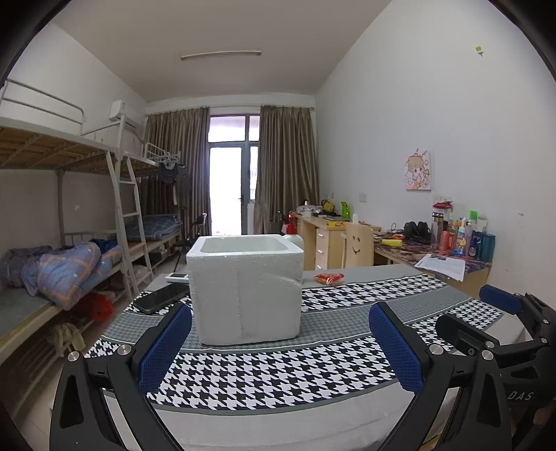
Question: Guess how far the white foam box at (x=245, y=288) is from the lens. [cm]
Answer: Around 31.3 cm.

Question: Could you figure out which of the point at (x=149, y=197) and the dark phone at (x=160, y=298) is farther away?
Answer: The point at (x=149, y=197) is the more distant one.

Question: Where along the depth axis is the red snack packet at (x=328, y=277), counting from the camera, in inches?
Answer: I'd say 23.7 in.

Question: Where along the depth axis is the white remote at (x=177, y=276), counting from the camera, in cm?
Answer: Depth: 59.3 cm.

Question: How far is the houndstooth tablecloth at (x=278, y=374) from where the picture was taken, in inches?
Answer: The houndstooth tablecloth at (x=278, y=374) sits about 10.6 in away.

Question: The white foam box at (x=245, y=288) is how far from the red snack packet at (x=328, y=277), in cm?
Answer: roughly 34.9 cm

